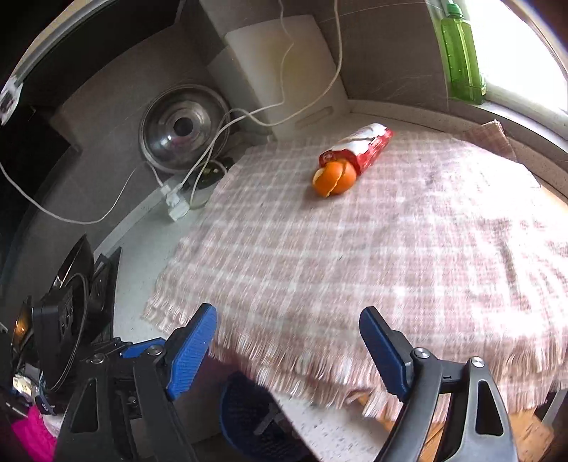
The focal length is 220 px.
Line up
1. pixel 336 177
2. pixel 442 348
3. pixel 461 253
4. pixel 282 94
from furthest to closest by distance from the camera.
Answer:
pixel 282 94 > pixel 336 177 > pixel 461 253 > pixel 442 348

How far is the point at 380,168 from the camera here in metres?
0.34

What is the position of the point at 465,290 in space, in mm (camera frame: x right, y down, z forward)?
(170, 42, 153)

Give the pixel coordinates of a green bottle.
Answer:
[461, 53]

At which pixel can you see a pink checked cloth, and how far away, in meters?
(373, 256), 0.226 meters

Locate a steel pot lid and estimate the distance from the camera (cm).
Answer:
[185,131], 55.0 cm

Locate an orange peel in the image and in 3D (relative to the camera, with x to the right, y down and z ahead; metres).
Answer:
(334, 178), at (0.069, -0.096, 0.296)

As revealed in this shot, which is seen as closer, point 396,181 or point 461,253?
point 461,253

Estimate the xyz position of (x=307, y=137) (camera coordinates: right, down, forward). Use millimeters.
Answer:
(52, -268, 492)

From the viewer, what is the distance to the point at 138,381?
51 mm

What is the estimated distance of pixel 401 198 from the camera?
27.1 cm

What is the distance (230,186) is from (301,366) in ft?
1.35

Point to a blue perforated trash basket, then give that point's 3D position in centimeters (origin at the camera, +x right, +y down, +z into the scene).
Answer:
[245,419], at (-10.8, 45.4, 43.5)

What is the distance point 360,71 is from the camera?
43.5cm

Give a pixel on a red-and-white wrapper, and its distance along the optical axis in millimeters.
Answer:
(359, 151), 301 millimeters

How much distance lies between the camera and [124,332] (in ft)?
1.04

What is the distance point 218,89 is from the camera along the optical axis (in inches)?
22.13

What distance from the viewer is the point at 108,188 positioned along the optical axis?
53.7cm

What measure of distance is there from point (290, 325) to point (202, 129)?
2.068 ft

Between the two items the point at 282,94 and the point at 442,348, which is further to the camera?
the point at 282,94

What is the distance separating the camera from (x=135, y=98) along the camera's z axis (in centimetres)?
44.4

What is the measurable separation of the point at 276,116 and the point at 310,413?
0.58 meters

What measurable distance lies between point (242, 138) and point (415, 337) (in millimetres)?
739
